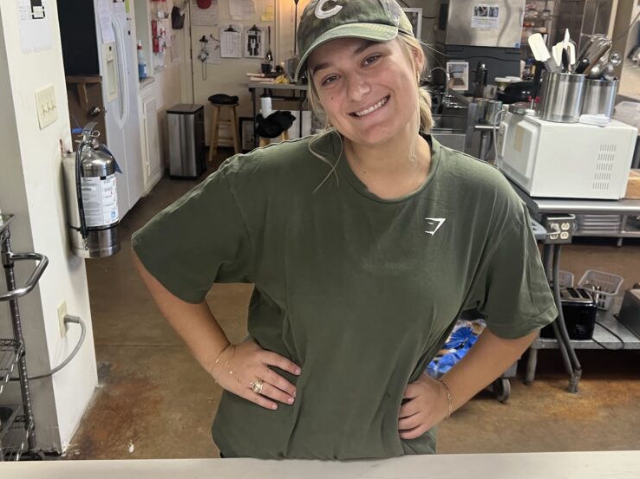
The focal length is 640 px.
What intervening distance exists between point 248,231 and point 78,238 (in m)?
1.62

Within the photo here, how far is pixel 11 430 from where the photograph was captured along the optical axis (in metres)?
2.30

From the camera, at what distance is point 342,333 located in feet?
3.38

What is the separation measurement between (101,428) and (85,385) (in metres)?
0.20

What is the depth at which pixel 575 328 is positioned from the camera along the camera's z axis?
119 inches

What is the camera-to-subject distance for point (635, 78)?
6.31 m

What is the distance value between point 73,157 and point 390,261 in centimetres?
173

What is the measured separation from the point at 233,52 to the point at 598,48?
5.28 metres

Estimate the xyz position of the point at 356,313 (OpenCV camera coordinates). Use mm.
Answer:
(59, 118, 1015)

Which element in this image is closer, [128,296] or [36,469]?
[36,469]

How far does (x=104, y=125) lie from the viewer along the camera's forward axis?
14.6 feet

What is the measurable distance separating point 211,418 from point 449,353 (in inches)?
42.0

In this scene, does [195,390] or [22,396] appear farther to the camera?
[195,390]

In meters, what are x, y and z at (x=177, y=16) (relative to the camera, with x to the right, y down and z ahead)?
(-1.50, -2.36, 6.88)

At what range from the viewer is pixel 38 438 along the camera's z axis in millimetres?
2445

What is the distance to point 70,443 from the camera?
8.36 feet

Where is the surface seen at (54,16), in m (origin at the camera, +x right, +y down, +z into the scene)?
(-0.94, -0.79, 2.33)

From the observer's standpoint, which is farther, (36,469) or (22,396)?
(22,396)

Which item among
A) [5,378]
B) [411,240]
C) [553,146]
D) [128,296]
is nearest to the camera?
[411,240]

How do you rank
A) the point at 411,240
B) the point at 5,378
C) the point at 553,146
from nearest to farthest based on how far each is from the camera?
the point at 411,240, the point at 5,378, the point at 553,146

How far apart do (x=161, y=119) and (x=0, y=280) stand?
433cm

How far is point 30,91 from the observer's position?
2116mm

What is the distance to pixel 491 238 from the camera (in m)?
1.06
